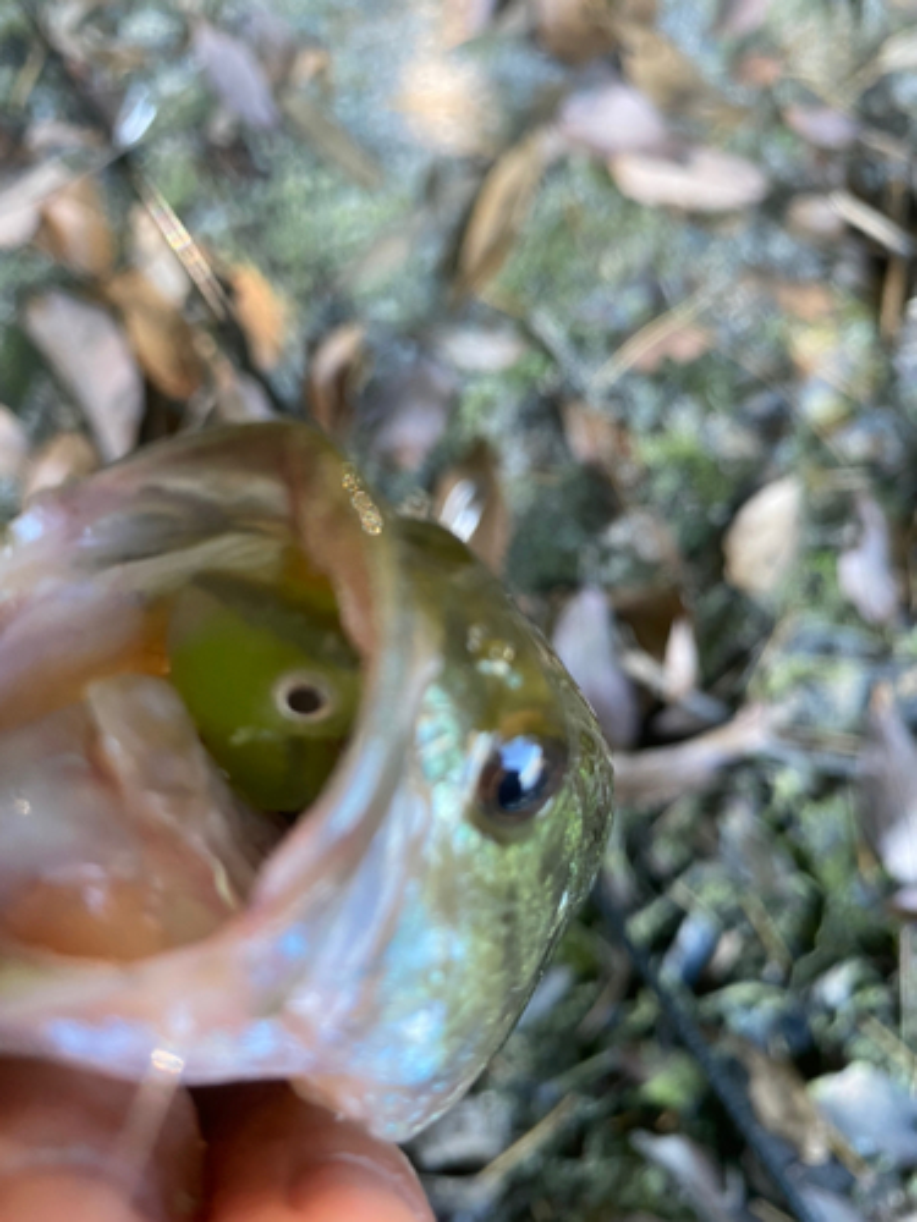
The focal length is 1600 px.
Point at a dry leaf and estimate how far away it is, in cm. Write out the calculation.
Pixel: (91, 365)
Edge pixels: (50, 292), (135, 443)
Size in the image = √((135 − 50)² + (443 − 292)²) = 173 px
Real size ≈ 4.5 cm
Distance = focal length × real size / size in the image = 1600 × 4.5 / 173 = 41.6 cm
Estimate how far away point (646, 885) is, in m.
0.41
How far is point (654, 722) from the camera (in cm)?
41.6
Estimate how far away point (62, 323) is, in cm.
41.8
